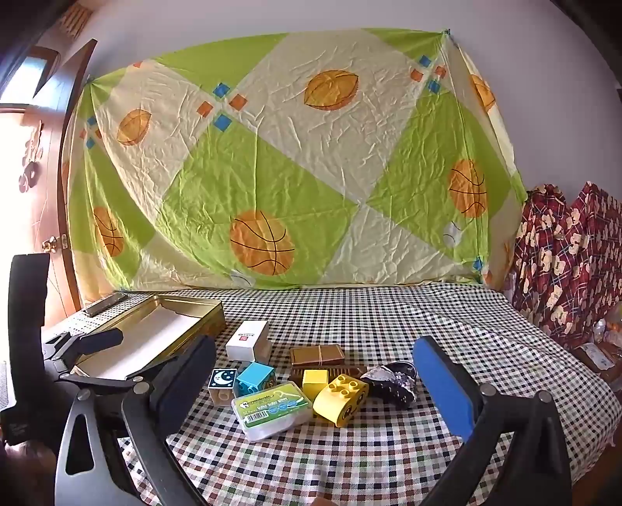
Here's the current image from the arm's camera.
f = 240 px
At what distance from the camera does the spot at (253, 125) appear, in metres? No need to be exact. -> 0.48
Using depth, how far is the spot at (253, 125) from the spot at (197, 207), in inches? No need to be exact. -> 9
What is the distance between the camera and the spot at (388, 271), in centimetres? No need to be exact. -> 57
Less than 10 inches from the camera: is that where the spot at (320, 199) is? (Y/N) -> N
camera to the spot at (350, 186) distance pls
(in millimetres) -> 521
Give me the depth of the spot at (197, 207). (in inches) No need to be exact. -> 21
